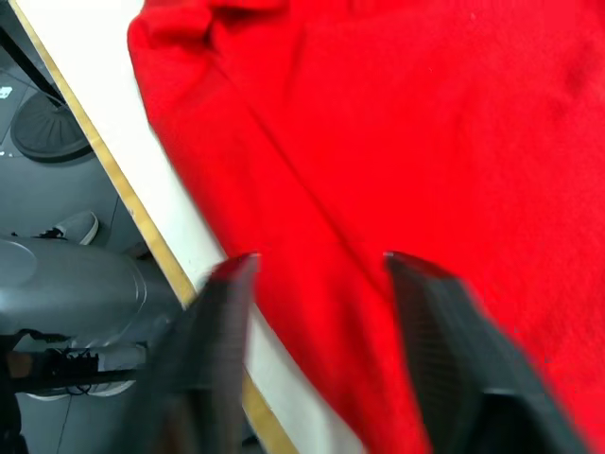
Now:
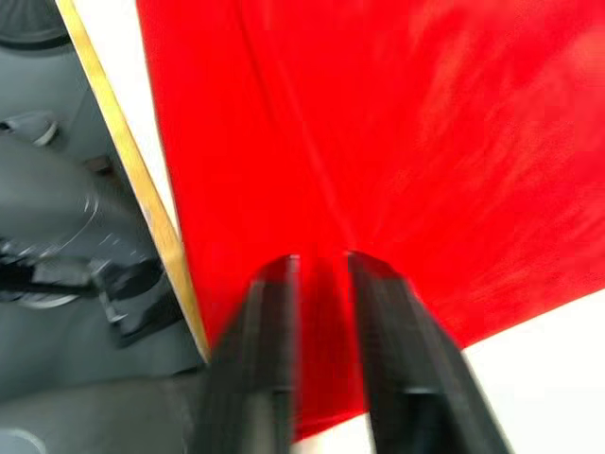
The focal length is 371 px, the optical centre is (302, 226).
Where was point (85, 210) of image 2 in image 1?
[137, 296]
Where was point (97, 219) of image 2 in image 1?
[149, 303]
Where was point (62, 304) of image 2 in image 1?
[125, 389]
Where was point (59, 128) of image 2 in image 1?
[100, 224]
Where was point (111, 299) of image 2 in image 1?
hidden
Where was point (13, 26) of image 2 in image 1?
[53, 145]
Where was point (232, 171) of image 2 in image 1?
hidden
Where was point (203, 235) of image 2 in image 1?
hidden
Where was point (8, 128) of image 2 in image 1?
[58, 233]
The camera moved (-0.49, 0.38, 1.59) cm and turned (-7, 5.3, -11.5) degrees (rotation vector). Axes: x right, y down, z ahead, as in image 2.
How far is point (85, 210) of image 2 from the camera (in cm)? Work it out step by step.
Match in image 1: (137, 296)
Lens distortion: small
Corrected for the turn = (137, 296) rotated by (7, -5.3, 11.5) degrees = (89, 214)
Disparity in x = 89 - 85 = 4 px, too small to triangulate
Depth: about 35.1 cm
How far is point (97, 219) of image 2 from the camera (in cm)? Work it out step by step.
Match in image 1: (149, 303)
Lens distortion: small
Corrected for the turn = (149, 303) rotated by (7, -5.3, 11.5) degrees = (101, 223)
Disparity in x = 101 - 97 = 4 px, too small to triangulate
Depth: about 36.7 cm
